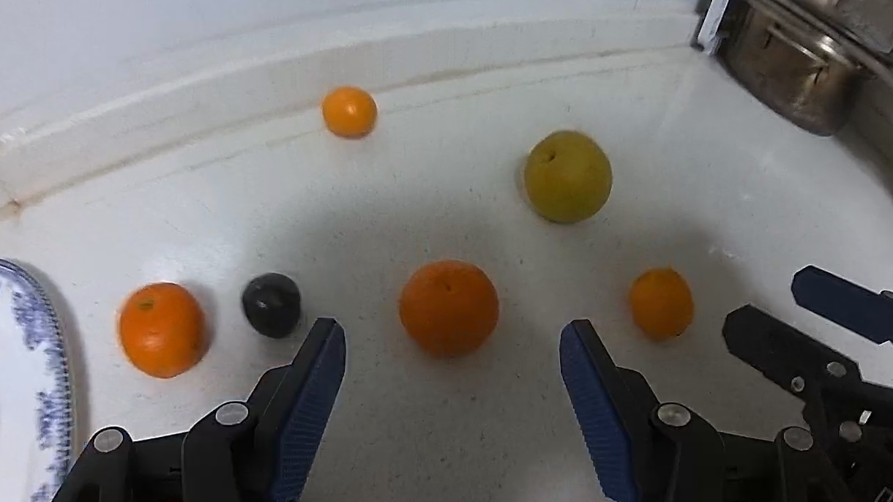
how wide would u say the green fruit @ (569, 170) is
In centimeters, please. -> Somewhere near 4.7 cm.
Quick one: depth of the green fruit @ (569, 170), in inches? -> I'd say 8.7 in.
